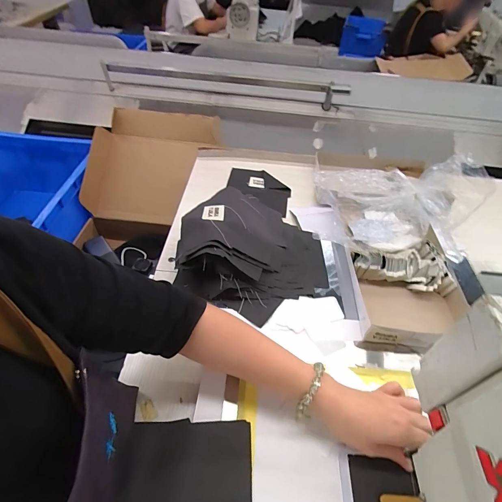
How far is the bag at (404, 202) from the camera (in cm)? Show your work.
Opposite edges: (318, 202), (495, 184)
Actual size ~ 34.0 cm
Apparent size = sqrt((495 - 318)**2 + (202 - 184)**2) = 178 px
Focal length ~ 320 px
Distance = focal length * actual size / apparent size = 320 * 34.0 / 178 = 61.1 cm
